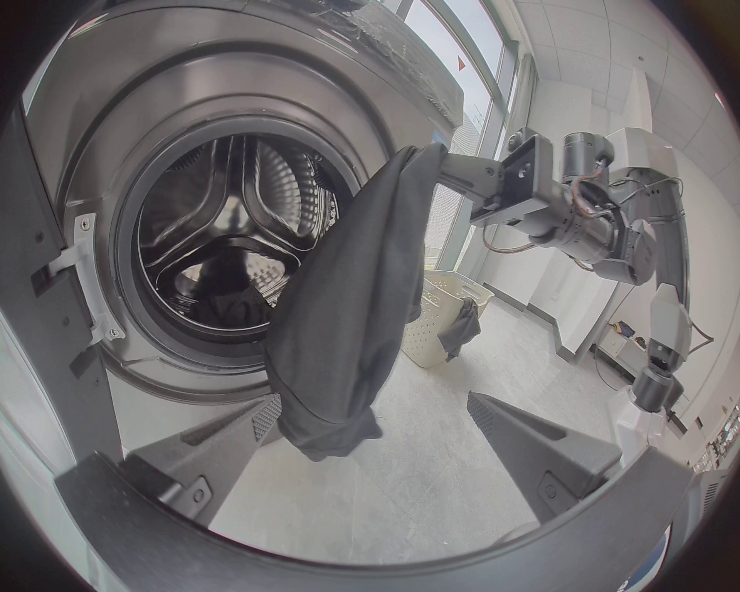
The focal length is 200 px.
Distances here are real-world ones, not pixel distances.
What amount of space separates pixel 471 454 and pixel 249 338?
2.121 ft

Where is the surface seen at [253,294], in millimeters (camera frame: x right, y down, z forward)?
(-221, -3, 349)

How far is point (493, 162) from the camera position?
121 mm

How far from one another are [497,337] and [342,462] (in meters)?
1.325

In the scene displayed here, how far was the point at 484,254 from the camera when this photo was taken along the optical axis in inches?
80.22

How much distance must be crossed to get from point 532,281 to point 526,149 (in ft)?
8.305

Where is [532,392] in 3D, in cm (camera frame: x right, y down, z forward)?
(83.2, 49.2, 78.7)

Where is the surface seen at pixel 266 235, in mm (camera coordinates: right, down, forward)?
(-258, -151, 455)

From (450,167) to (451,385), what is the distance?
789 millimetres

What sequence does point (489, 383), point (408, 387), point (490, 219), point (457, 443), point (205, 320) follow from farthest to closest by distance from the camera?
point (489, 383) > point (408, 387) > point (457, 443) > point (205, 320) > point (490, 219)

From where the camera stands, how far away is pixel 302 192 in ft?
1.614

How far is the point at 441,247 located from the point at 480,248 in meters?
0.470

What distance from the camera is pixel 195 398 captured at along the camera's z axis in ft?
0.689

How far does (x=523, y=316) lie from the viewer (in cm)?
190.1

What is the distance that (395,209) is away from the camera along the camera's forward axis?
13.6 centimetres

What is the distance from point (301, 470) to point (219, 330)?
0.332 metres

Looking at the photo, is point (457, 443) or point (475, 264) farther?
point (475, 264)

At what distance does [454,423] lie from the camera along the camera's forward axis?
54.5cm

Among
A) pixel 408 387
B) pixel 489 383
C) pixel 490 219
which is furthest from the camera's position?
pixel 489 383

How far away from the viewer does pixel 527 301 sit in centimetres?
201.1

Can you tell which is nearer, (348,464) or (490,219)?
(490,219)

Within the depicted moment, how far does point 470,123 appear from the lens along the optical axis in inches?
50.92

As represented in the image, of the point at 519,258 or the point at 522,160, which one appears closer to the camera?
the point at 522,160
